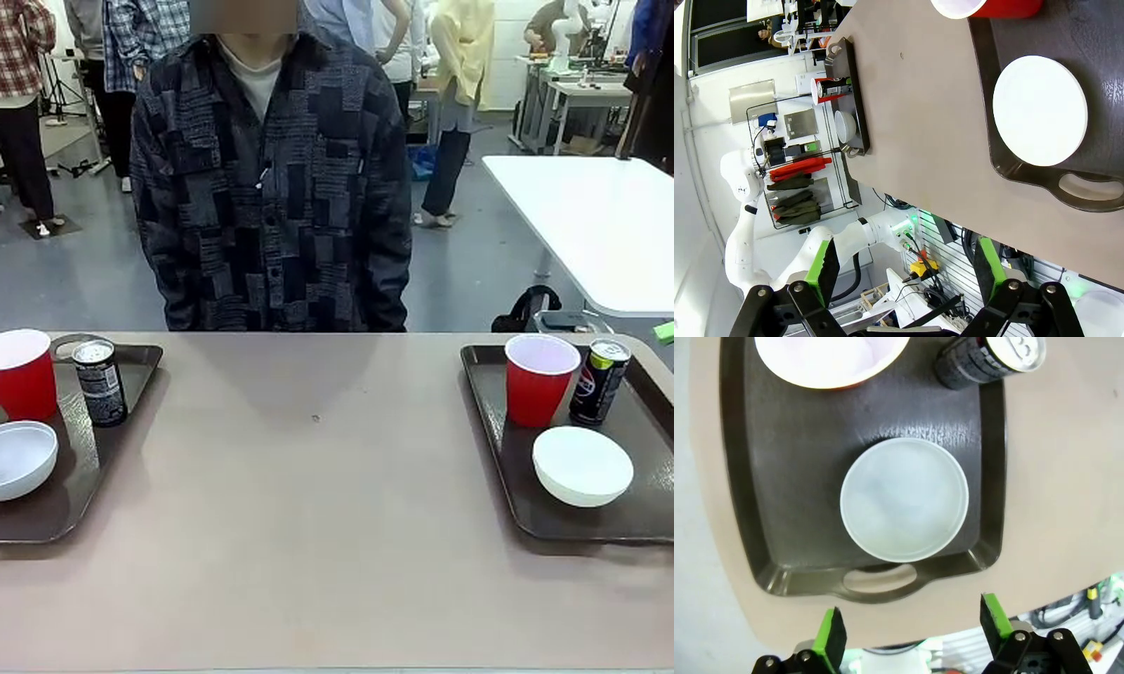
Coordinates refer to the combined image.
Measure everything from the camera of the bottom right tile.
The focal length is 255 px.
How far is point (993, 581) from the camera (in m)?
0.352
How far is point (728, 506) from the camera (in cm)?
24.2
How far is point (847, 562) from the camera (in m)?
0.295
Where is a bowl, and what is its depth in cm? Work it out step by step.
Pixel: (904, 500)
Opposite edges: (904, 437), (904, 562)
Size in pixels = 562 - 437 = 125 px
True size ≈ 13.8 cm
Depth = focal length × true size / size in pixels = 255 × 13.8 / 125 = 28.2 cm
